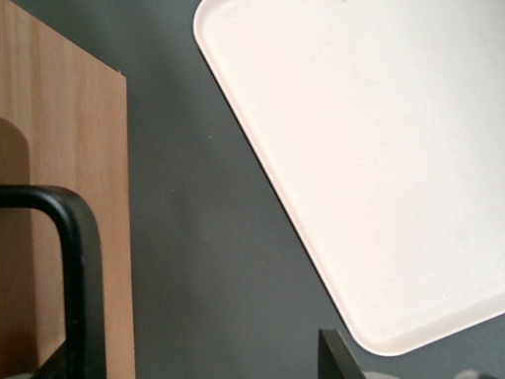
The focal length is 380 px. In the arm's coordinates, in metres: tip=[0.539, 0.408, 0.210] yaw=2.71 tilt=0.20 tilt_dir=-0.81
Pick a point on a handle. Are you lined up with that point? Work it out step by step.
Handle: at (71, 215)
Going straight down, the gripper lands at: (260, 245)
Offset right in the picture ≈ -0.030 m
Offset up in the picture ≈ 0.053 m
Picture right, in the arm's axes = (cos(yaw), sin(yaw)) = (cos(2.71), sin(2.71)) = (-0.908, 0.418)
Picture up, in the arm's axes = (-sin(yaw), cos(yaw)) = (-0.418, -0.908)
Move = offset right × picture right + offset up × picture up = -0.030 × (-0.908, 0.418) + 0.053 × (-0.418, -0.908) = (0.005, -0.061) m
Target = tip + move = (0.539, 0.408) + (0.005, -0.061) = (0.544, 0.347) m
Distance to move = √(0.005² + (-0.061)²) = 0.061 m
Lined up (within 0.02 m)? 0.061 ≥ 0.02, so no
